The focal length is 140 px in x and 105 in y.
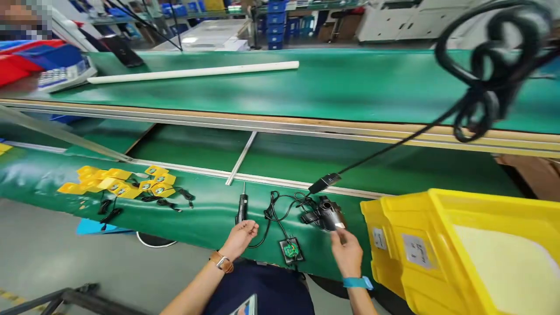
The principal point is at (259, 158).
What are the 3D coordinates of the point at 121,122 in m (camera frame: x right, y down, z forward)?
(-0.888, -0.311, 0.880)

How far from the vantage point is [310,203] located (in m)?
0.578

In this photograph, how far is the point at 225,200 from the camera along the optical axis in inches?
27.05

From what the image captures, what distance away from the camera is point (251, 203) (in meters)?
0.657

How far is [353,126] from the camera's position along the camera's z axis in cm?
26.4

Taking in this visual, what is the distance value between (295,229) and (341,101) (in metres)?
0.656

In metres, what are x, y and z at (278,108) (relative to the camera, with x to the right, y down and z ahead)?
(0.064, -0.234, 0.481)

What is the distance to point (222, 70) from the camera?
1.214ft

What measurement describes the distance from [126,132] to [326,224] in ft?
4.327

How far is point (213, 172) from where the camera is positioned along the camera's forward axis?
0.776 metres

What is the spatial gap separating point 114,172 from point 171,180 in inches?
13.74

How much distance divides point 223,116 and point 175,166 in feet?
2.293

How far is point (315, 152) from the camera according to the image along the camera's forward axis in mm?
832

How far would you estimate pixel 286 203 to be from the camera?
2.082 ft

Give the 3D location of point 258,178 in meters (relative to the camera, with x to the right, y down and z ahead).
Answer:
(-0.008, 0.138, 0.726)

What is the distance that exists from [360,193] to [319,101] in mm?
577

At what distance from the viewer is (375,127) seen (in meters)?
0.262

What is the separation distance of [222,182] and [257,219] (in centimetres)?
30.5
